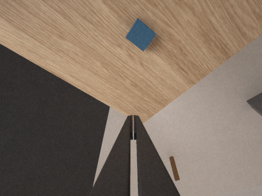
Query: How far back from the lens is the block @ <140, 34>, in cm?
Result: 22.9 cm.
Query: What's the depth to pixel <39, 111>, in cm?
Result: 52.3 cm.
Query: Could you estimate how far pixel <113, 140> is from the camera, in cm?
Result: 178.5 cm.
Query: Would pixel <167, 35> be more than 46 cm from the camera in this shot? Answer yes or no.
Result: No.
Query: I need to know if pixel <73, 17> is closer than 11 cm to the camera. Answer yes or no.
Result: No.
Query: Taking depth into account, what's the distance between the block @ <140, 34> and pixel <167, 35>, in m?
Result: 0.062 m.
